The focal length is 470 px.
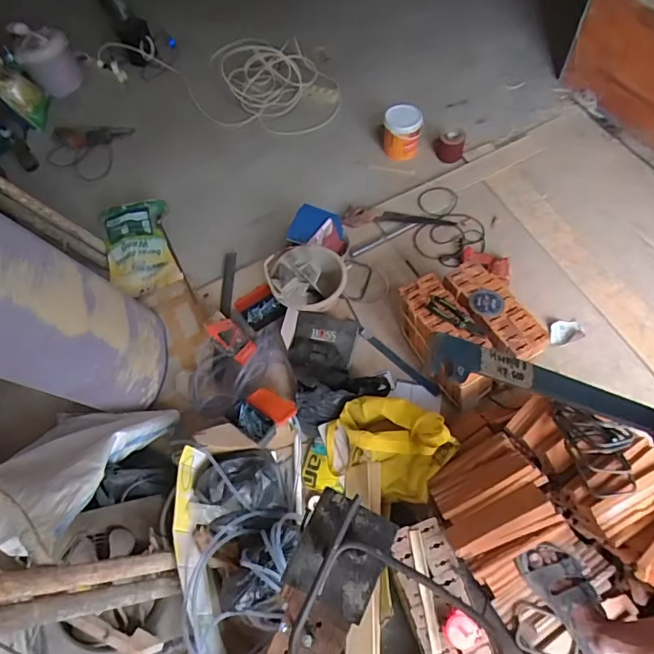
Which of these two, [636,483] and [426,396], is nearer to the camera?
[636,483]

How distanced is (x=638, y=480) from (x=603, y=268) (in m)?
0.887

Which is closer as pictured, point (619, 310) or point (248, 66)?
point (619, 310)

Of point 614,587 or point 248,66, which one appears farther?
point 248,66

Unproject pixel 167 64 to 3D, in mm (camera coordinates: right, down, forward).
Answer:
(-787, -1298, 2312)

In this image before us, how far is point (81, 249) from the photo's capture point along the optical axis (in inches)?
65.02

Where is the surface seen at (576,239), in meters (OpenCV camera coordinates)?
(0.925, -0.324, 1.729)

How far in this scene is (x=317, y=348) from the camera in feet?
4.906

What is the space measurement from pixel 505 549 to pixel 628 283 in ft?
3.527

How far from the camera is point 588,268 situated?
1.661m

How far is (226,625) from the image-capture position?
115.2 cm

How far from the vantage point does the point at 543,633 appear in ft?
3.305

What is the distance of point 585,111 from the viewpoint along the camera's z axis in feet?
6.561

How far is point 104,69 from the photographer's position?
227.3 cm

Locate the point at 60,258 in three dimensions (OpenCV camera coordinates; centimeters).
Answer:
(-71.6, -18.4, 125.4)

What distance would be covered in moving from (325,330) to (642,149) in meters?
1.496

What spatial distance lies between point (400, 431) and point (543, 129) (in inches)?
59.85

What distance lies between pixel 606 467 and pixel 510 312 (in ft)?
1.576

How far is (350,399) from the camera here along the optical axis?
1.390m

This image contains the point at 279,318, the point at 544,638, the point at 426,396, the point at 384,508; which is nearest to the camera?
the point at 544,638

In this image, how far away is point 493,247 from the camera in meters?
1.726

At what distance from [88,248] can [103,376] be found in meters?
0.597

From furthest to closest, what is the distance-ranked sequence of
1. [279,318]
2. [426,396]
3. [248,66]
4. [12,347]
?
[248,66]
[279,318]
[426,396]
[12,347]
